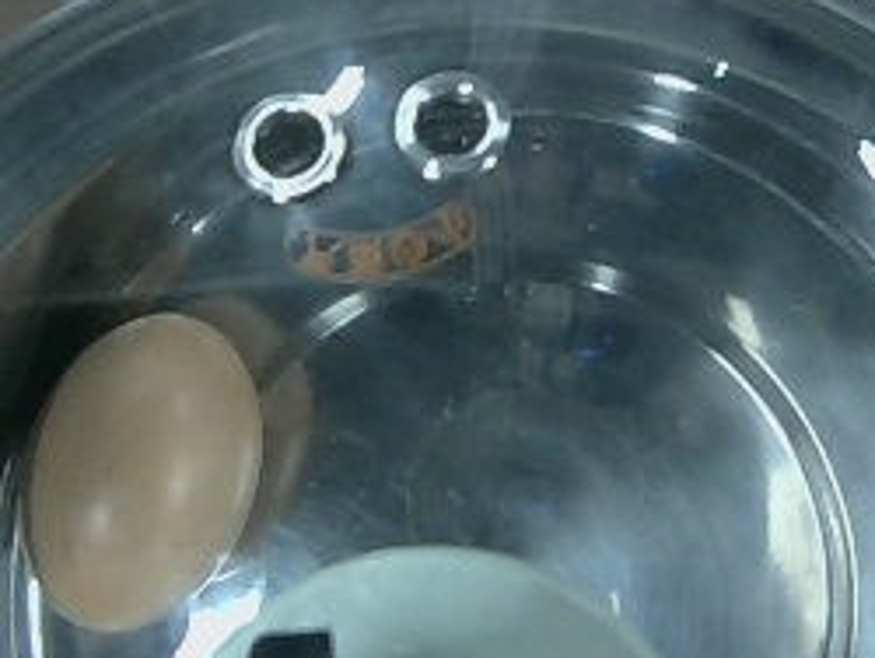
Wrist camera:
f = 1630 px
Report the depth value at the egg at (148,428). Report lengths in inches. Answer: Around 11.5 inches
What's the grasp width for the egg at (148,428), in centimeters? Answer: Around 4.1 centimeters
